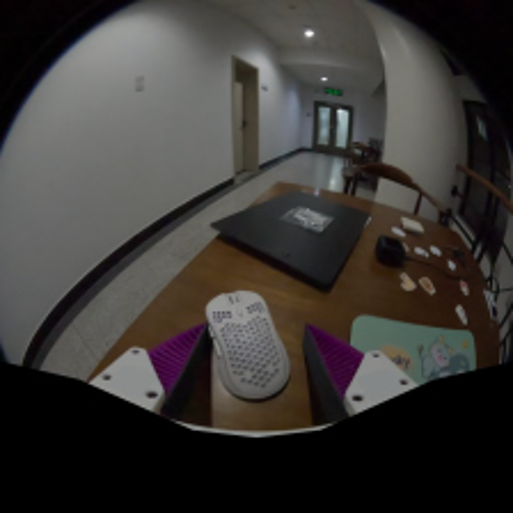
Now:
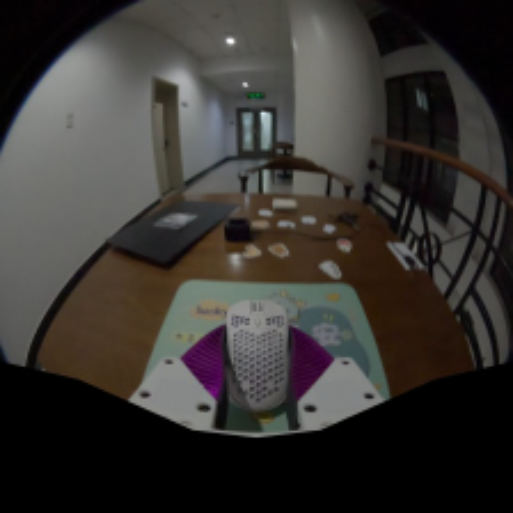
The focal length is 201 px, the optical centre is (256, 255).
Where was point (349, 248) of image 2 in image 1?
[468, 292]
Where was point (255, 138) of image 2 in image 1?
[331, 134]
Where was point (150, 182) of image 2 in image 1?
[225, 160]
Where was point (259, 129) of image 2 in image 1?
[336, 125]
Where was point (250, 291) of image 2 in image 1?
[420, 336]
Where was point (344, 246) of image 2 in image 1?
[465, 289]
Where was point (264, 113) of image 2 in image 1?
[341, 110]
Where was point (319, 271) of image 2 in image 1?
[456, 315]
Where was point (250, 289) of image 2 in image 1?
[419, 333]
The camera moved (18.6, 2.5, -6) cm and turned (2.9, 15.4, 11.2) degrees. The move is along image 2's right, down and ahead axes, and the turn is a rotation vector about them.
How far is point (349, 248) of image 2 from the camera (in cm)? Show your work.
In image 1: (468, 292)
Lens distortion: too large to triangulate
Estimated depth ≈ 38.3 cm
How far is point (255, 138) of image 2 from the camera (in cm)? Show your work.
In image 1: (331, 134)
Lens distortion: too large to triangulate
Estimated depth ≈ 603.0 cm
